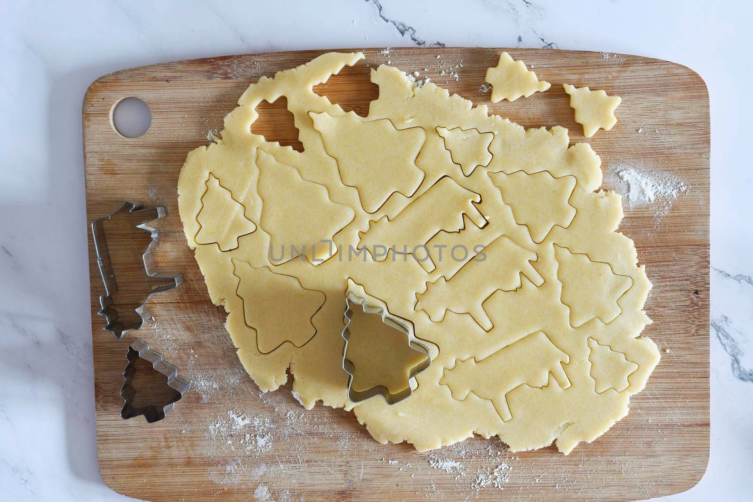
Depth of the surface at (11, 329) from the viewer?
A) 25.4 centimeters B) 16.8 centimeters C) 38.5 centimeters
Answer: C) 38.5 centimeters
camera to the empty cut hole in dough seen at (350, 89) distance pls
A) 35.8 centimeters B) 25.1 centimeters
Answer: A) 35.8 centimeters
Tell me how far into the scene the raw shortcrust pastry seen at (468, 306) sits, measured from the camera.
A) 9.3 centimeters B) 18.2 centimeters C) 4.8 centimeters D) 35.3 centimeters
Answer: D) 35.3 centimeters
Give me the depth of the surface at (123, 239).
A) 36.7 centimeters B) 21.2 centimeters
Answer: A) 36.7 centimeters
Guess how far the surface at (336, 219) is from the lens.
A) 51.5 centimeters B) 35.3 centimeters
Answer: B) 35.3 centimeters
